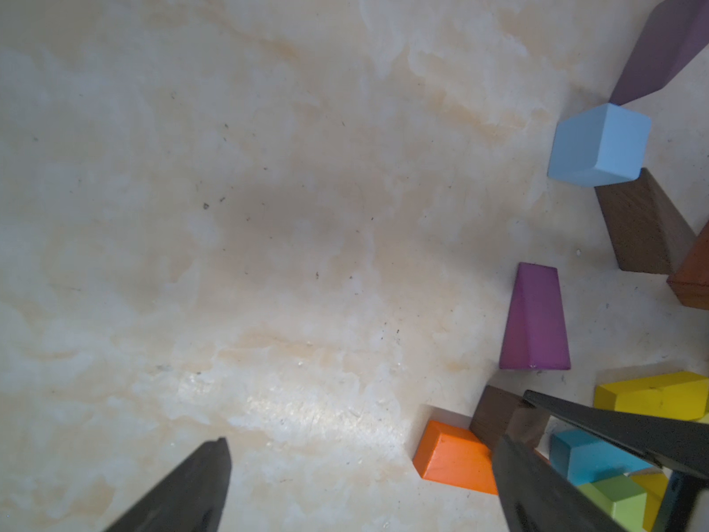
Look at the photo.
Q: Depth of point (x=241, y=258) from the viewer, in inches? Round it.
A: 6
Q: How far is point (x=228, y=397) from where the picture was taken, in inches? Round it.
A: 6
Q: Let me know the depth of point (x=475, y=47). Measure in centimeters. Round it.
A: 16
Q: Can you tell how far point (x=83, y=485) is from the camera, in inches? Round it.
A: 5
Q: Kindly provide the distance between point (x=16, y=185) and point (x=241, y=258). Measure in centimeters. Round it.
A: 9
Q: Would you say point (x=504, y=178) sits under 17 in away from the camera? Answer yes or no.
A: yes
